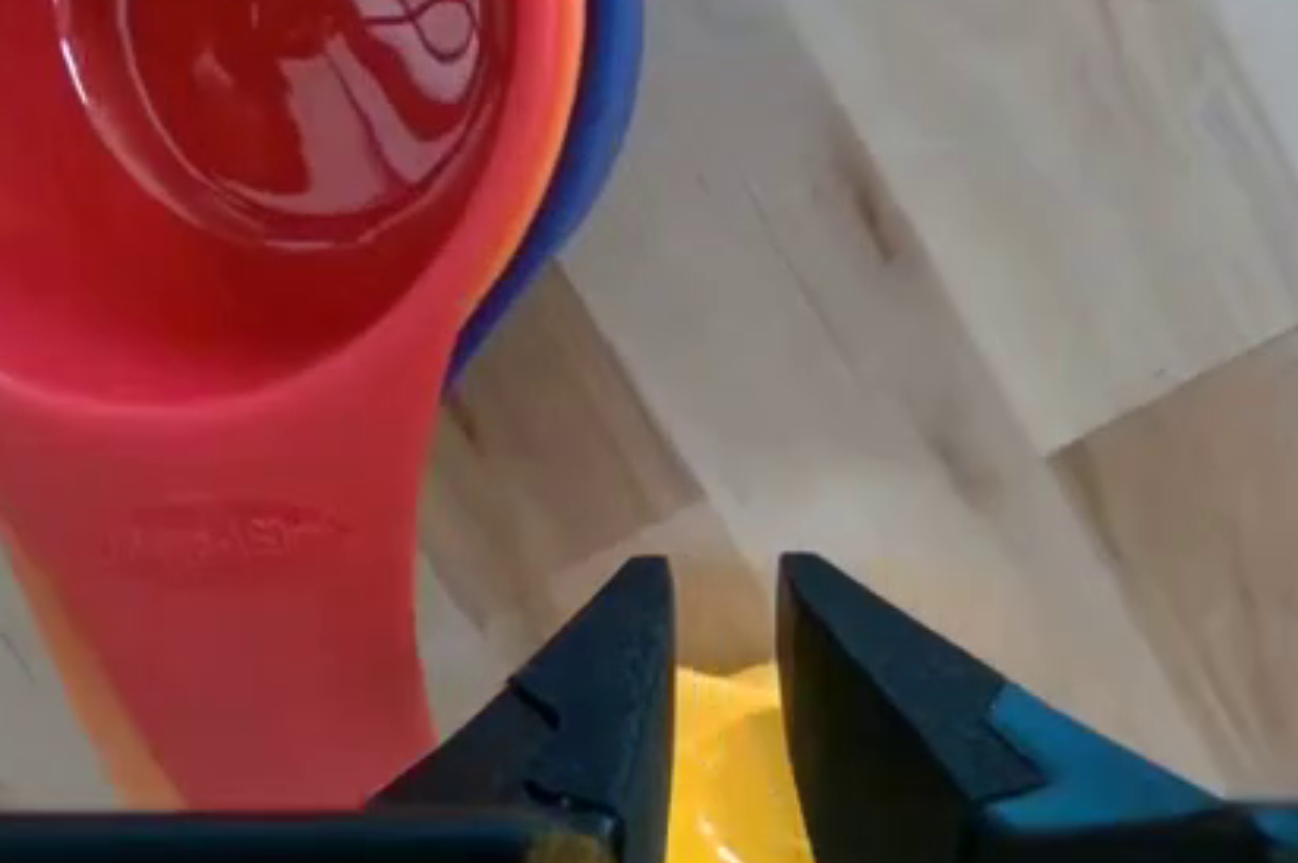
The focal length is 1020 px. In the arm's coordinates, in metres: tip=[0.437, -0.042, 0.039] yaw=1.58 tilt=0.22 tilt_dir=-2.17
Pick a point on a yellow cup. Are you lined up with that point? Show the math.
Yellow cup: pixel (719, 770)
Where the gripper would land: (762, 479)
Gap right in the picture ≈ -0.004 m
Gap up in the picture ≈ -0.041 m
Picture right, in the arm's axes = (cos(yaw), sin(yaw)) = (cos(1.58), sin(1.58)) = (-0.009, 1.000)
Picture up, in the arm's axes = (-sin(yaw), cos(yaw)) = (-1.000, -0.009)
Move = gap right × picture right + gap up × picture up = -0.004 × (-0.009, 1.000) + (-0.041) × (-1.000, -0.009) = (0.041, -0.004) m
Goal = tip + move = (0.437, -0.042) + (0.041, -0.004) = (0.478, -0.046) m
Length of the move = √(0.041² + (-0.004)²) = 0.041 m
Lined up (within 0.02 m)? 0.041 ≥ 0.02, so no
